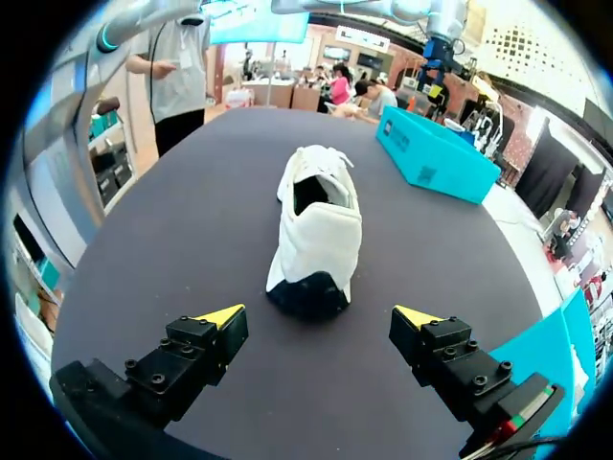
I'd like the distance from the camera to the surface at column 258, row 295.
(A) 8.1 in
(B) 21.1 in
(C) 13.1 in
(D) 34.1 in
(A) 8.1 in

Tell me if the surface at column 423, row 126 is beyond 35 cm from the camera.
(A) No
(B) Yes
(B) Yes

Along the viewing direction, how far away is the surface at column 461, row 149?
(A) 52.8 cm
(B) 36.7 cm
(B) 36.7 cm

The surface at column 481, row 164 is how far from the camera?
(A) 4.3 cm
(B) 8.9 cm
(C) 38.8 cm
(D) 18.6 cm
(C) 38.8 cm

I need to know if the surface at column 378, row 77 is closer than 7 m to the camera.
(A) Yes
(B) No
(A) Yes

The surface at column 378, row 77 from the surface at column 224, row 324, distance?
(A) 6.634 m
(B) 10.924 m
(A) 6.634 m

